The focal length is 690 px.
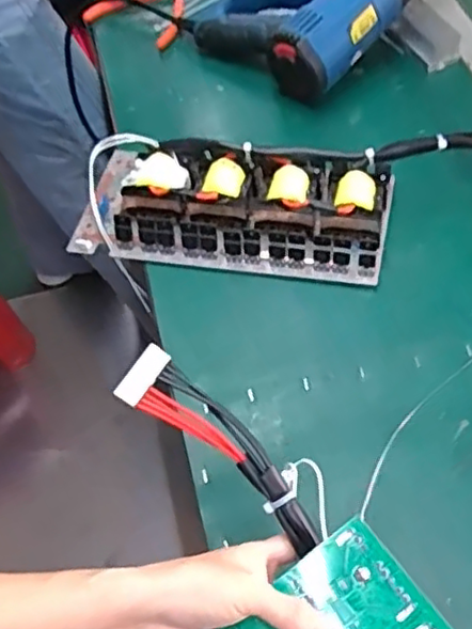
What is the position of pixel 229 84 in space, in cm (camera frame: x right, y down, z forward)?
(-0.4, -25.6, 81.0)

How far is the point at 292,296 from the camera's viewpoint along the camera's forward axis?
608 mm

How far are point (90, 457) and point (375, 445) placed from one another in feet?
3.44

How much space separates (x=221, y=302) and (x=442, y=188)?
251 millimetres

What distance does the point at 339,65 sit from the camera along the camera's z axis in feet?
2.45

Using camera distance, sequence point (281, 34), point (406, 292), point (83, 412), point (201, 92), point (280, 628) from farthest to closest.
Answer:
point (83, 412) → point (201, 92) → point (281, 34) → point (406, 292) → point (280, 628)

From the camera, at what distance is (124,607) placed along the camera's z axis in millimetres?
339

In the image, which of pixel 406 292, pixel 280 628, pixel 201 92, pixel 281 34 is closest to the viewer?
pixel 280 628

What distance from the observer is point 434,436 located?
502mm

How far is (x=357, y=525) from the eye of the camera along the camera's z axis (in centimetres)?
36.8

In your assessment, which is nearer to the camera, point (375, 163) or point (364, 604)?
point (364, 604)

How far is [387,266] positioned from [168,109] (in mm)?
337

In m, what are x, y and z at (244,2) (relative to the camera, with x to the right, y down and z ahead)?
(0.013, -0.361, 0.847)

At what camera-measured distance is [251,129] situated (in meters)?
0.79

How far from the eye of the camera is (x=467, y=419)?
50.9 cm

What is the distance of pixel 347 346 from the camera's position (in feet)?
1.87

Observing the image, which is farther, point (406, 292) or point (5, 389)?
point (5, 389)

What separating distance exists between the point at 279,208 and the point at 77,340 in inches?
39.62

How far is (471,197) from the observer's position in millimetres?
664

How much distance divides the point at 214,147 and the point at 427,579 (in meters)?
0.42

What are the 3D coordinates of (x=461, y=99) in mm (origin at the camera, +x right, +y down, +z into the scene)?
(258, -243, 782)

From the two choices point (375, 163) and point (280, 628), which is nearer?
point (280, 628)

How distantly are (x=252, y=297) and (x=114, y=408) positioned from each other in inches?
34.60
